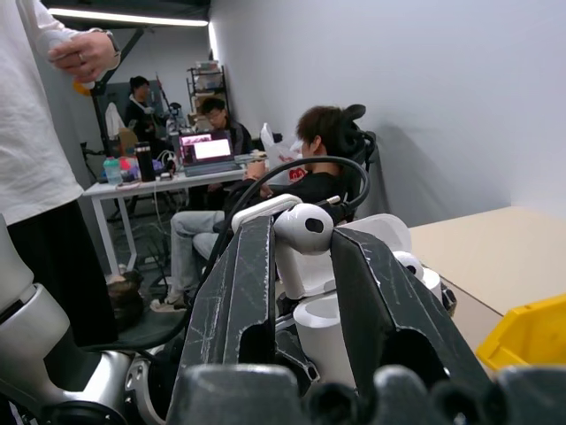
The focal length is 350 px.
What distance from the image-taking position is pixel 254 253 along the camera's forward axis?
74mm

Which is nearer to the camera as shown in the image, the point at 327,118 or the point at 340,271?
the point at 340,271

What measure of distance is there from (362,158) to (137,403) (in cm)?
119.3

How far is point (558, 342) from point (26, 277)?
0.499m

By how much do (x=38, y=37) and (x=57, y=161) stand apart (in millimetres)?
288

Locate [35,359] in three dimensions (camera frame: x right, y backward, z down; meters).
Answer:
(-0.166, -0.238, 0.102)

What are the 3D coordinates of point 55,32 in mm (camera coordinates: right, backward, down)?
(-513, -800, -412)

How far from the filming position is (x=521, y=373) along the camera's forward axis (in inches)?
1.83

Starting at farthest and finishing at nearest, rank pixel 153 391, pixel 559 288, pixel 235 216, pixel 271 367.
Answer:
pixel 559 288 > pixel 153 391 > pixel 235 216 > pixel 271 367

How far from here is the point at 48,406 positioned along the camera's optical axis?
0.803 feet

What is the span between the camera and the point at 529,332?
35.2 cm

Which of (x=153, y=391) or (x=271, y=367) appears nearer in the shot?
(x=271, y=367)

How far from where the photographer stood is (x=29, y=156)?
2.515 ft

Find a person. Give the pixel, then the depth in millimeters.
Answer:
(36, 133), 779 millimeters

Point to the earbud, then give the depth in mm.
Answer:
(304, 230), 99 mm

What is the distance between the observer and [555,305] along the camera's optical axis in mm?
354

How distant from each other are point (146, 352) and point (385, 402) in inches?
11.57

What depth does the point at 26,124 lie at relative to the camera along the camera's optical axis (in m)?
0.755

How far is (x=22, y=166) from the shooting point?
0.755 meters
